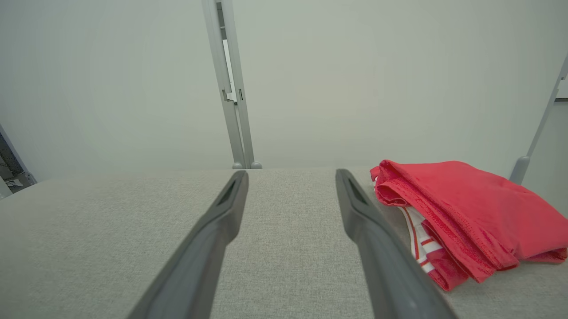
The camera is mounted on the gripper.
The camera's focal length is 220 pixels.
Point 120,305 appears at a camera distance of 22cm.
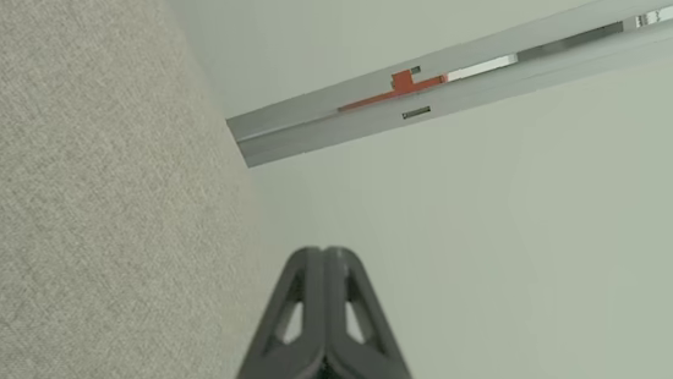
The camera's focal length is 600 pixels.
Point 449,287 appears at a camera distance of 90cm.
